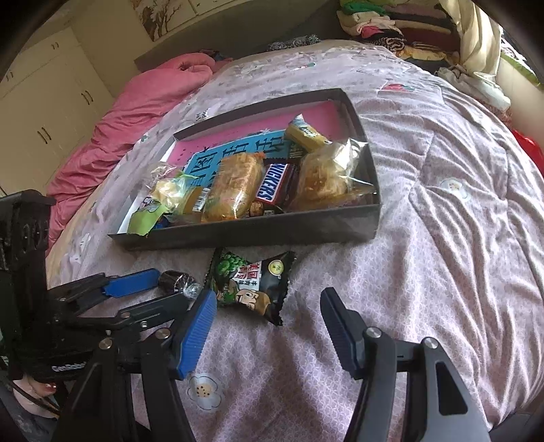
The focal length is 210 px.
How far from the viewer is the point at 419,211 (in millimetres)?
139

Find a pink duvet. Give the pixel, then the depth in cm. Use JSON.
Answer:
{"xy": [135, 112], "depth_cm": 54.1}

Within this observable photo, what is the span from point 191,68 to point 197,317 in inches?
50.42

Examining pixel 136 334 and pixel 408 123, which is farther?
pixel 408 123

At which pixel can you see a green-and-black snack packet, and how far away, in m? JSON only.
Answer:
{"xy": [251, 282], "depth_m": 0.134}

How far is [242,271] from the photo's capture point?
5.72 inches

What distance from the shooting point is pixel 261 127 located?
272mm

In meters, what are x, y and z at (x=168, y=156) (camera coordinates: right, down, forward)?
(-0.179, -0.142, 0.317)

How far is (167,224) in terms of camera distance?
0.19m

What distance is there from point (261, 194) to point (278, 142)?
0.363 ft

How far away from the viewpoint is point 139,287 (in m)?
0.17

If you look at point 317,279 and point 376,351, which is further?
point 317,279

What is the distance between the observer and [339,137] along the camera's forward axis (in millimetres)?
202

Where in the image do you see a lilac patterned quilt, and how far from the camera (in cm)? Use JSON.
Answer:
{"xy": [442, 238], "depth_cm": 12.1}

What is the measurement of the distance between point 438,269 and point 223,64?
6.298ft

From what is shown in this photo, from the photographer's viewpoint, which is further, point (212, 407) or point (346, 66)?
point (346, 66)

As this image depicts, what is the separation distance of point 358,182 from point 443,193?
10.1 centimetres

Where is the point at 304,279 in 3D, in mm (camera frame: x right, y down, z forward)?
(24, 30, 144)

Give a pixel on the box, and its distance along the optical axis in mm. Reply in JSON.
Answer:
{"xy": [272, 231], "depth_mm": 149}

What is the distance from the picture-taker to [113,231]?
0.720ft

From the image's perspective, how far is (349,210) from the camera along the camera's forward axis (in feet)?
0.39
